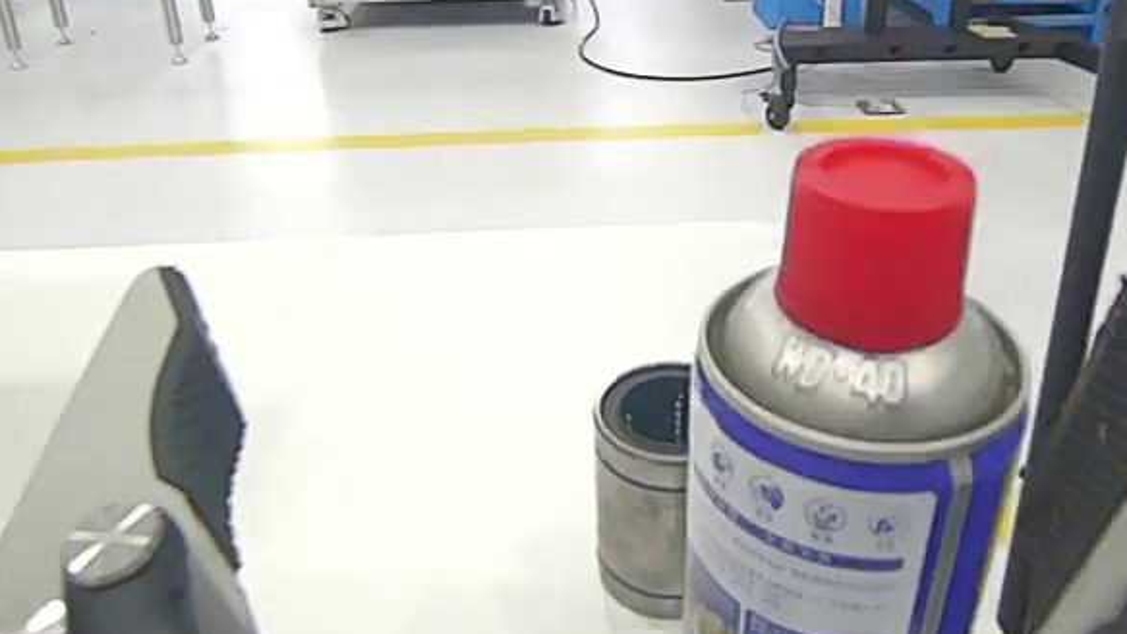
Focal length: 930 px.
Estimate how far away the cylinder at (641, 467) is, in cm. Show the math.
True size: about 8.1 cm
Edges: (641, 366), (641, 613)
Apparent size = 613 - 366 = 247 px
Depth = focal length * true size / apparent size = 930 * 8.1 / 247 = 30.5 cm
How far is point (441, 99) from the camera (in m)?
2.60
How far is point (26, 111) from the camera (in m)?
2.56
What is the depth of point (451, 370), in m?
0.43
